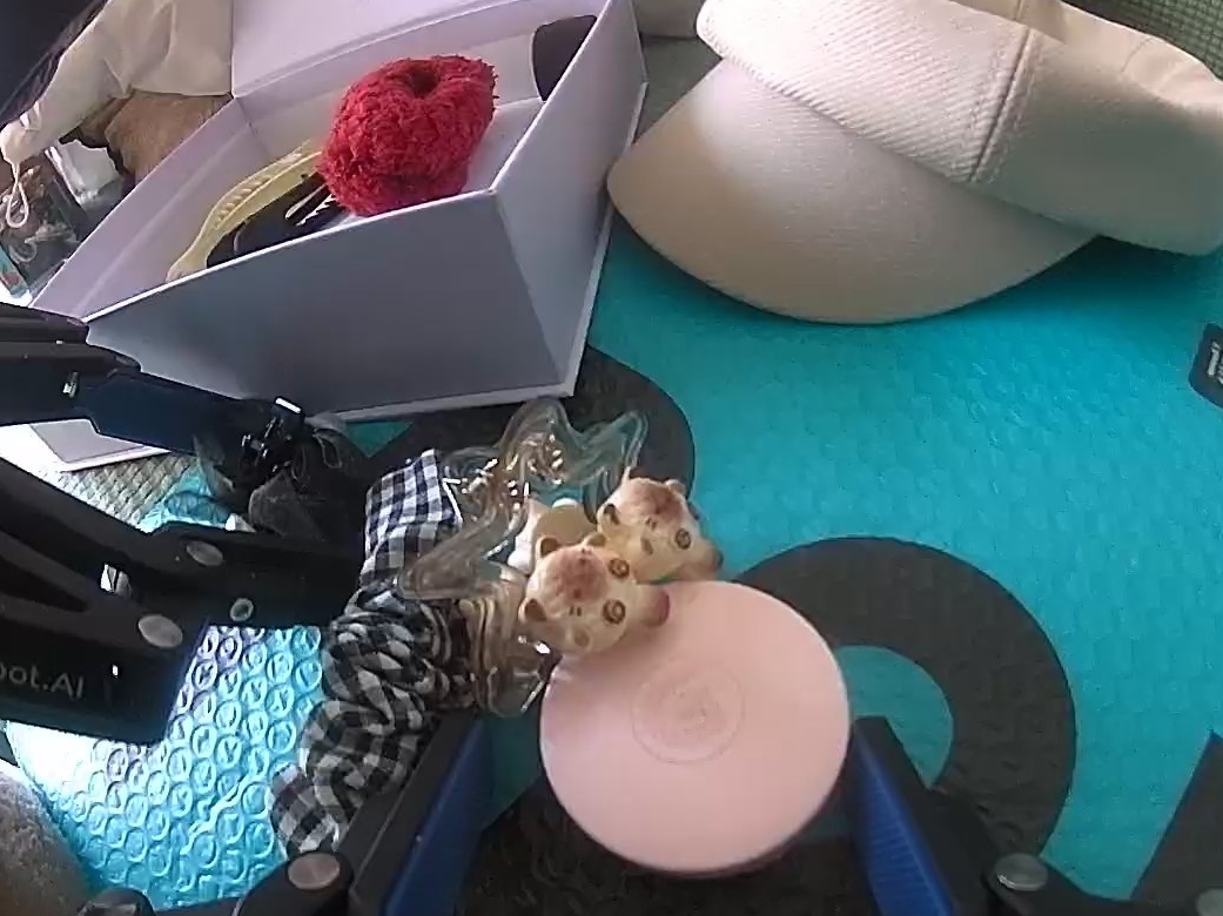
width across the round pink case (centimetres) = 4.8
